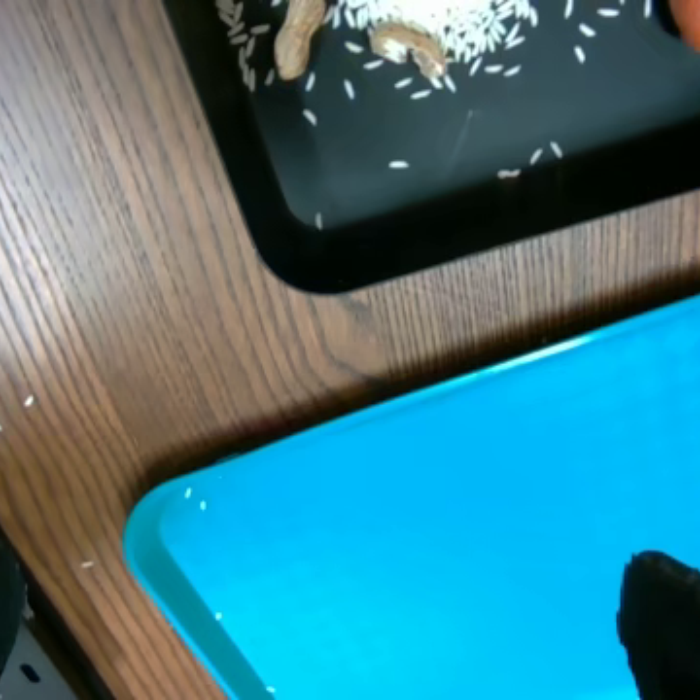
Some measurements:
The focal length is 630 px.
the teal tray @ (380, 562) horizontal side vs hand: Right
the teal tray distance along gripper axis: 17.8 cm
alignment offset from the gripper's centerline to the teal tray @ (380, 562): Right 3.0 cm / down 17.3 cm
